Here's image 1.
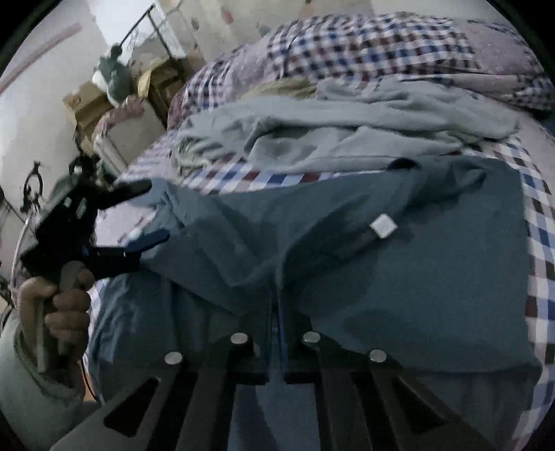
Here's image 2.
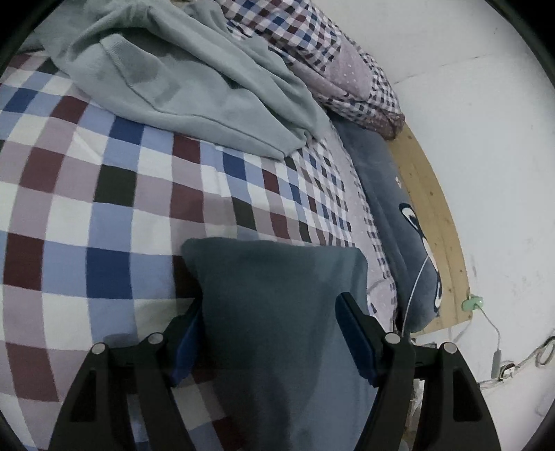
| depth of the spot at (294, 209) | 24.0 cm. |
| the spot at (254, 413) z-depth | 8.2 cm. |
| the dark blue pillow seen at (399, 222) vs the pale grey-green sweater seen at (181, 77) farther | The dark blue pillow. |
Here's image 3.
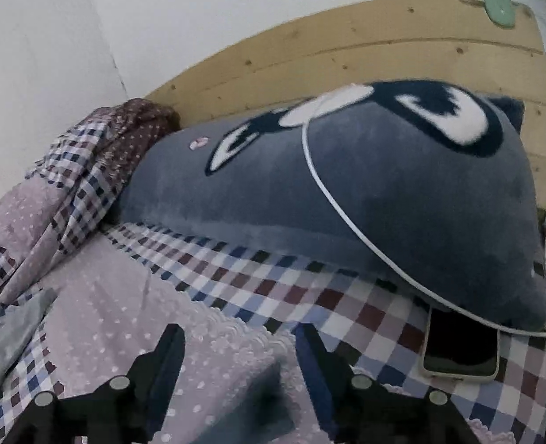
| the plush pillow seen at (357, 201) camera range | 27.5 cm. |
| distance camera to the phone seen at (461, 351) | 19.2 cm. |
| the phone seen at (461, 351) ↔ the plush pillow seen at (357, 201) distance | 18.6 cm. |
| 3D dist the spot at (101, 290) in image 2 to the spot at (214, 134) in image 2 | 14.5 cm. |
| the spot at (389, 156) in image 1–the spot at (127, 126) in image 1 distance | 135.9 cm. |
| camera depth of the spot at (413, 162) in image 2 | 91.5 cm. |
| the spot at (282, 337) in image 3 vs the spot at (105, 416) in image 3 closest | The spot at (105, 416) in image 3. |
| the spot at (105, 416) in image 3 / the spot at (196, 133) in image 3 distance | 68.3 cm. |
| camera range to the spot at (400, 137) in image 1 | 21.5 cm. |
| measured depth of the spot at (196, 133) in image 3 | 65.3 cm. |
